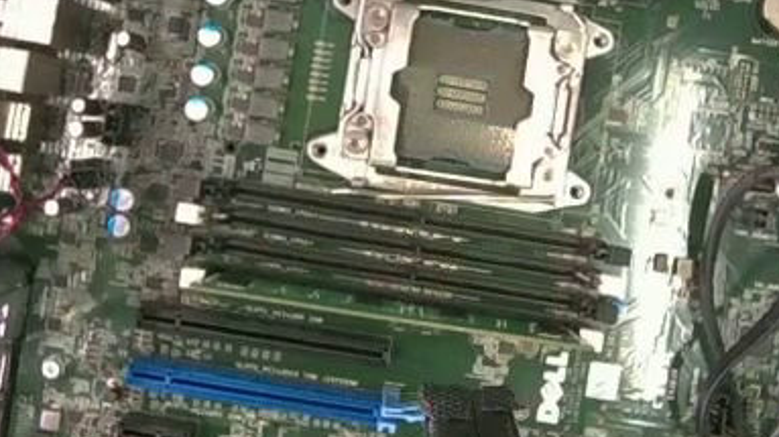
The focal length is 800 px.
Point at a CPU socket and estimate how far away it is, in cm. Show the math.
Location: (458, 108)
Edges: (349, 77), (576, 110)
Span in the image = sqrt((576 - 349)^2 + (110 - 77)^2) = 229 px
Actual span ≈ 8.4 cm
Depth = focal length * actual span / span in the image = 800 * 8.4 / 229 = 29.3 cm
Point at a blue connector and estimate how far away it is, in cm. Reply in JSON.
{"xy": [169, 377], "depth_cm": 28.1}
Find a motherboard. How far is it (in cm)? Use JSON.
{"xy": [407, 102], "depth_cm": 29.2}
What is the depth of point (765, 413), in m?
0.293
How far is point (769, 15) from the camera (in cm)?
29.6
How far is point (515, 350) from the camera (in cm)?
29.3
